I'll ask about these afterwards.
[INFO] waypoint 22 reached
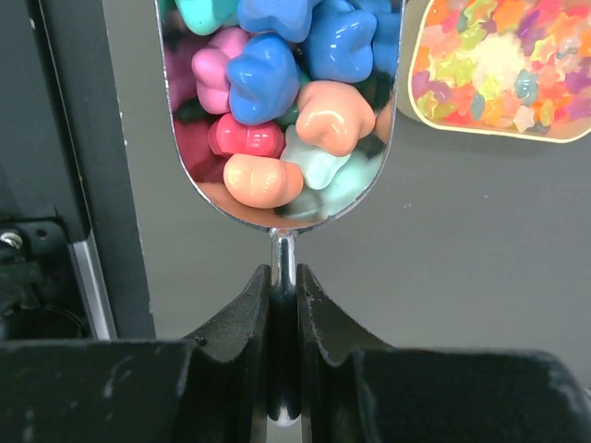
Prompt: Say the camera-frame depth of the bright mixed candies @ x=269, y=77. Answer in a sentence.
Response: Measured from the camera, the bright mixed candies @ x=269, y=77 are 97 mm away.

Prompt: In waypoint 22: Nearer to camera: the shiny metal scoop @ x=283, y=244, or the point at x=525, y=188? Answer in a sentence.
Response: Out of the shiny metal scoop @ x=283, y=244 and the point at x=525, y=188, closest to the camera is the shiny metal scoop @ x=283, y=244.

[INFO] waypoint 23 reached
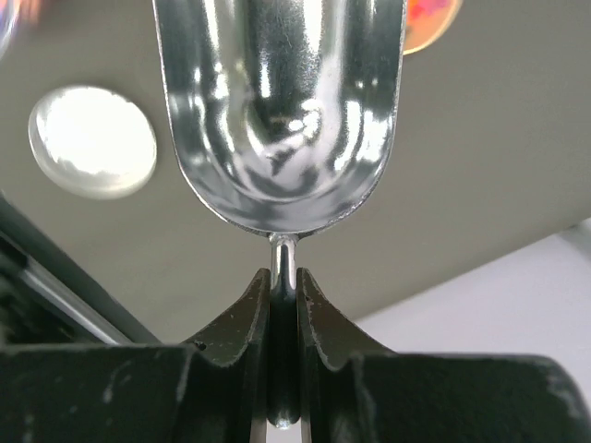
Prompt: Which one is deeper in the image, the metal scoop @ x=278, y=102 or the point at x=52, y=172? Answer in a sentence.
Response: Between the point at x=52, y=172 and the metal scoop @ x=278, y=102, the object deeper in the scene is the point at x=52, y=172.

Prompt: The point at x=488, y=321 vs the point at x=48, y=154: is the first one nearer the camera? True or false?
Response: false

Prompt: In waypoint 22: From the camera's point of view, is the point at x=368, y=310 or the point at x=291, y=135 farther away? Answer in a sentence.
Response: Between the point at x=291, y=135 and the point at x=368, y=310, the more distant from the lens is the point at x=368, y=310.

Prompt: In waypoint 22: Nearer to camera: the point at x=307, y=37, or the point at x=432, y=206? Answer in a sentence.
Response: Of the point at x=307, y=37 and the point at x=432, y=206, the camera is closer to the point at x=307, y=37.

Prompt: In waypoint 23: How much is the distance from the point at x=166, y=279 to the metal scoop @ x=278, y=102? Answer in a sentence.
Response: The Euclidean distance from the point at x=166, y=279 to the metal scoop @ x=278, y=102 measures 353 mm.

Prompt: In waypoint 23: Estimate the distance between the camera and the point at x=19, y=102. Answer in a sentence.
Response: The camera's distance to the point at x=19, y=102 comes out to 252 mm.

